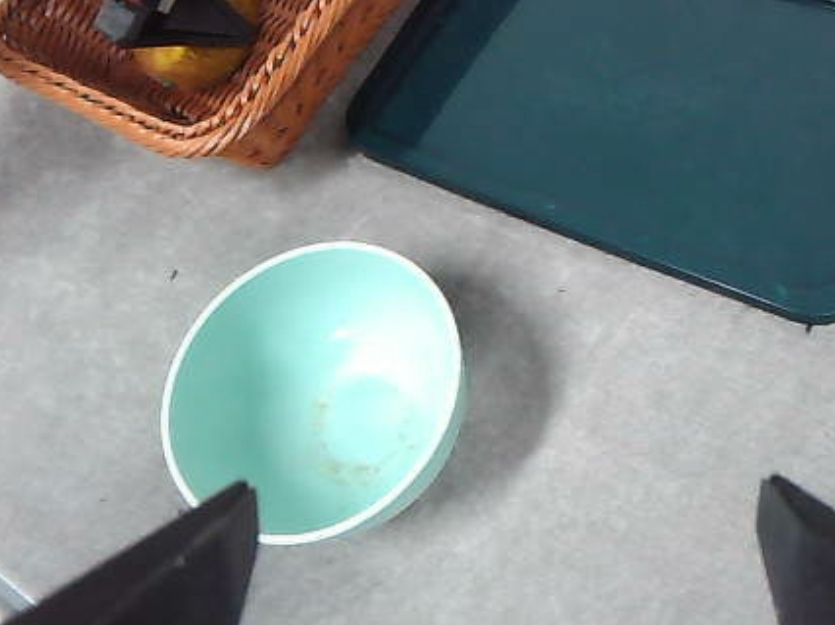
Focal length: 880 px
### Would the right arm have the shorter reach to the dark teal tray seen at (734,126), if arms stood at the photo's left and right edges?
yes

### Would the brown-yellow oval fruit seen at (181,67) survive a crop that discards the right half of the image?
yes

